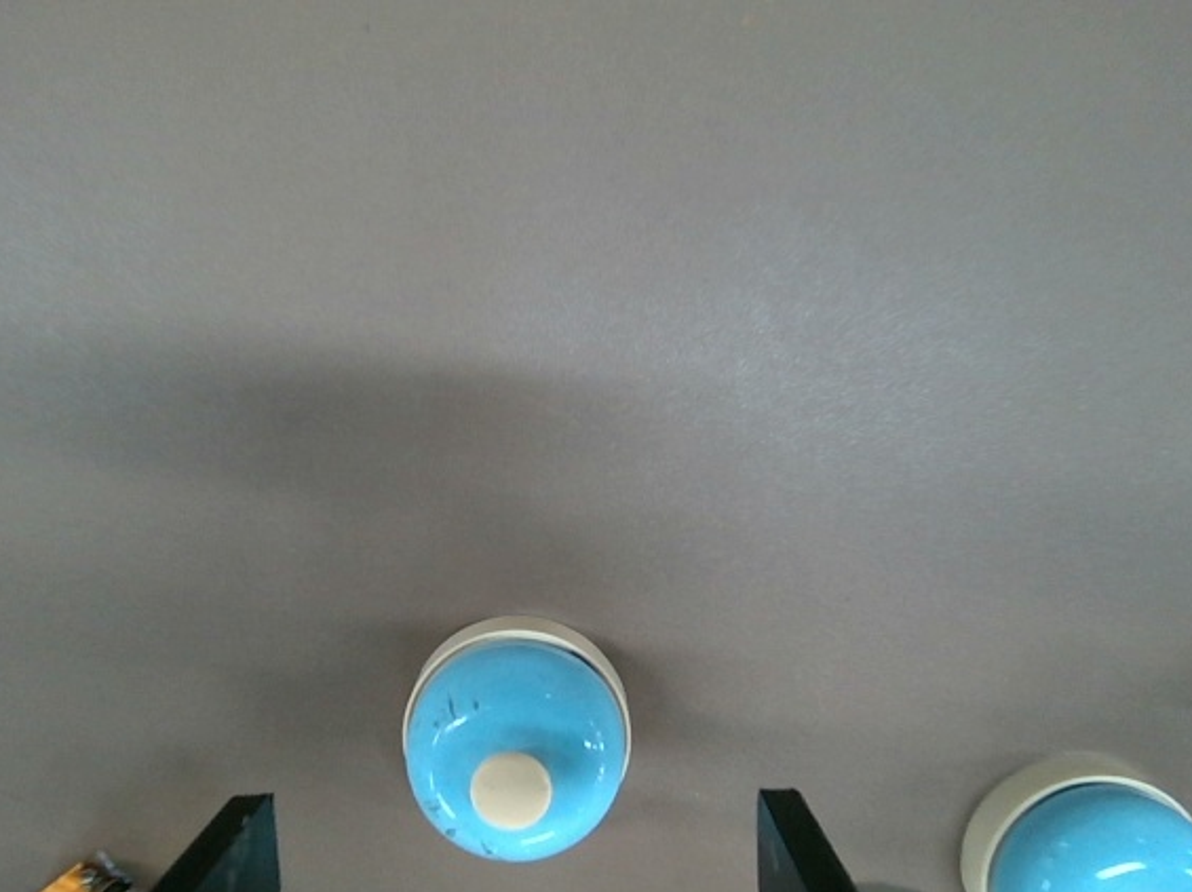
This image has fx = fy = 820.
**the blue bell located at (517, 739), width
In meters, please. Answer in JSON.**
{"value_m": 0.061}

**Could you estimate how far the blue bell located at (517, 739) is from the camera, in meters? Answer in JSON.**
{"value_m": 0.203}

